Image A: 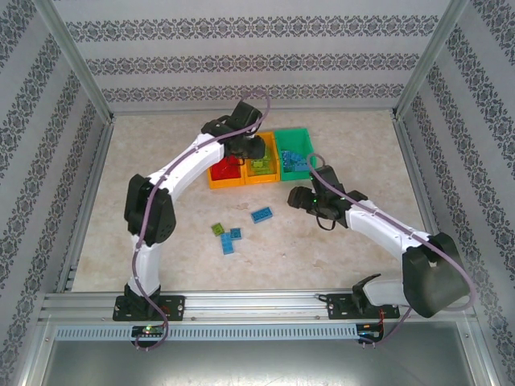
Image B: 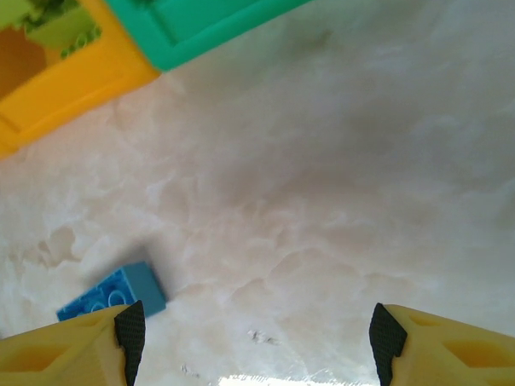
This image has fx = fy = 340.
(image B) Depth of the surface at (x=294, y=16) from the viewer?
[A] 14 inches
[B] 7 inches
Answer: B
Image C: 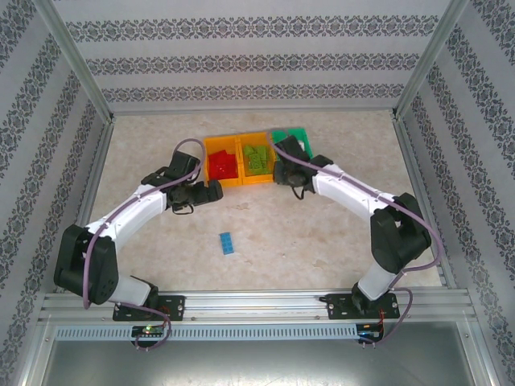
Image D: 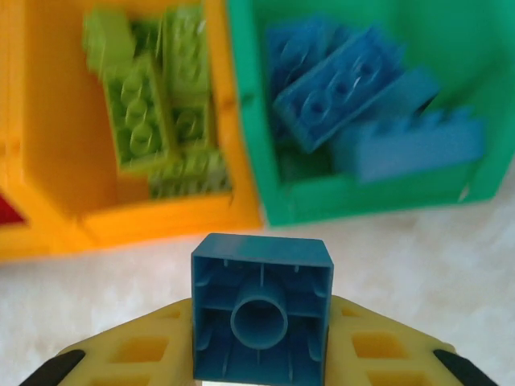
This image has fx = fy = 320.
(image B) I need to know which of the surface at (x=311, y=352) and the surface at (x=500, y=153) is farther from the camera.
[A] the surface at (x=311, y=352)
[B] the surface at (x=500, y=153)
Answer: A
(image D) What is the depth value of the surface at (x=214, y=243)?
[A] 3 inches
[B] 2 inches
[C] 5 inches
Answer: A
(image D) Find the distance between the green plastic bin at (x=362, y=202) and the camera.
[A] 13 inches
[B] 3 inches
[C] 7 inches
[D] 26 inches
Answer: C
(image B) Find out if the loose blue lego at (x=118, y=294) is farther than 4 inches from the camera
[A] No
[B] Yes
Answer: B
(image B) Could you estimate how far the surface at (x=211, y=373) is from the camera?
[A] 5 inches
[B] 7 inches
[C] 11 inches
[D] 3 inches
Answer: B
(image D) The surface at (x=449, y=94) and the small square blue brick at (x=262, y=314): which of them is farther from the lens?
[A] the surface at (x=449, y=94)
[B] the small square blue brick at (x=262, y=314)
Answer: A
